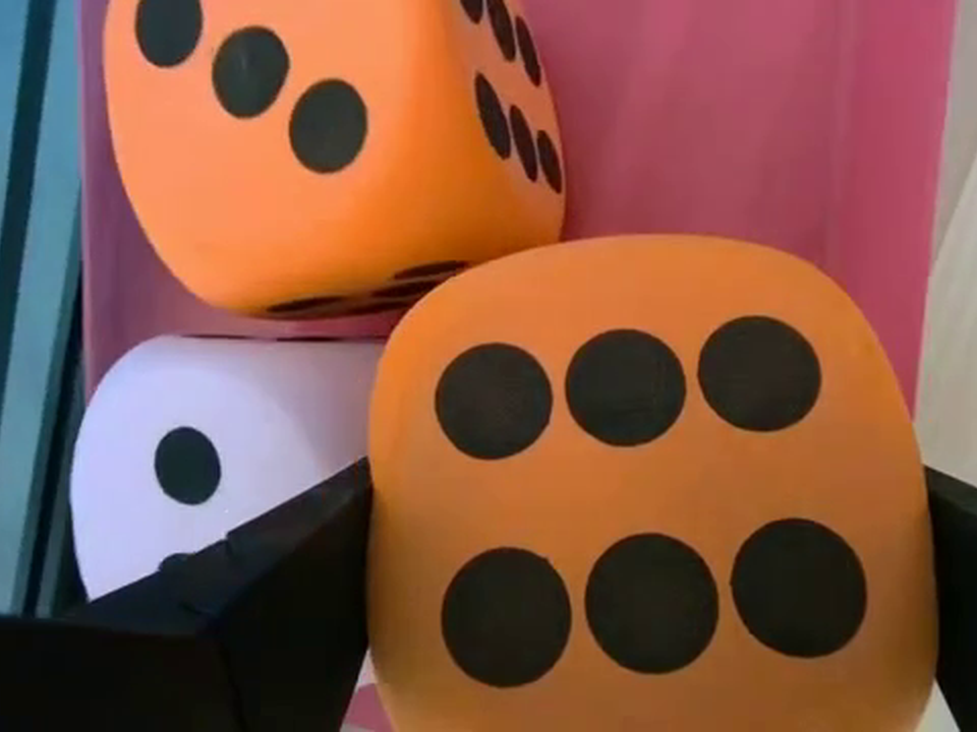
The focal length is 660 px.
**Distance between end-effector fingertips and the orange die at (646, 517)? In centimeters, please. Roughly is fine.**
2

